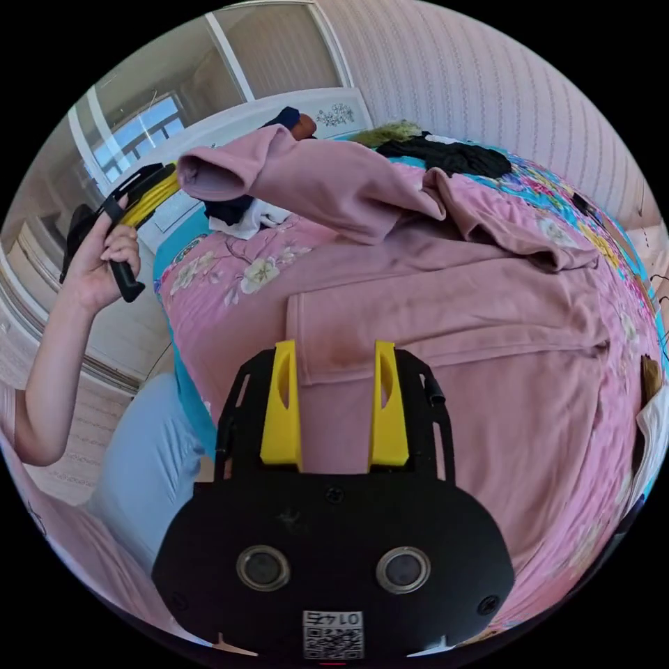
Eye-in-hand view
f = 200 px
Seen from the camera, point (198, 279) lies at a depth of 37.6cm.
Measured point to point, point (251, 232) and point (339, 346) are 37.8cm apart.
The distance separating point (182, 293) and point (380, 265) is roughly 45.2cm.
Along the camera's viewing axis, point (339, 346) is 20.2cm out.
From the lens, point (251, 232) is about 39.0cm away.
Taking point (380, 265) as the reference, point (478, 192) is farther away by 6.1cm.
